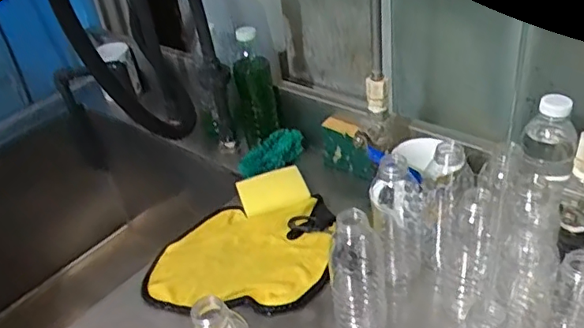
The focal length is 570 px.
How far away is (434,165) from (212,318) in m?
0.30

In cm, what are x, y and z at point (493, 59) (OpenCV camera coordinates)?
(28.2, -14.6, 79.7)

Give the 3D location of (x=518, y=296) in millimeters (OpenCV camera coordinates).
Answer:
(234, 137, 588)

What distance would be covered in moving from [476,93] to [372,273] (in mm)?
353

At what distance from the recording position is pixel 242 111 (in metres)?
0.96

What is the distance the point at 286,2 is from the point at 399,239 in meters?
0.51

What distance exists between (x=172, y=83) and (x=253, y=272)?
0.49 meters

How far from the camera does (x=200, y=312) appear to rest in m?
0.50

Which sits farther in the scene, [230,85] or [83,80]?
[83,80]

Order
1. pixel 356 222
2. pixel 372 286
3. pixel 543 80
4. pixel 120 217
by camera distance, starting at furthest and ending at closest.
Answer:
pixel 120 217 → pixel 543 80 → pixel 372 286 → pixel 356 222

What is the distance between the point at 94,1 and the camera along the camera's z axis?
125.6 cm

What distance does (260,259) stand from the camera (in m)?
0.76

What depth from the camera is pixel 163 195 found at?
59.12 inches

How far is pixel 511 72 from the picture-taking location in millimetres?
791

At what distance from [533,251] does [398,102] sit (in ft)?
1.25

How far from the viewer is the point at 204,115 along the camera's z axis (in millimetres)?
1018

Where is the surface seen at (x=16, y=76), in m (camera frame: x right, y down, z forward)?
(-0.623, -0.199, 1.289)

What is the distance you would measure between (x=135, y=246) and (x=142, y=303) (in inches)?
23.48

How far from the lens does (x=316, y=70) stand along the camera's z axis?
3.555 feet

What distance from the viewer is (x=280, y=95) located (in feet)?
3.17

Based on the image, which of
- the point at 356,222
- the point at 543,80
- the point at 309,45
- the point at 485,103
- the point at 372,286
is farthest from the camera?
the point at 309,45

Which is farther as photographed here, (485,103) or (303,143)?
(303,143)

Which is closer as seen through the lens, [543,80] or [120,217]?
[543,80]
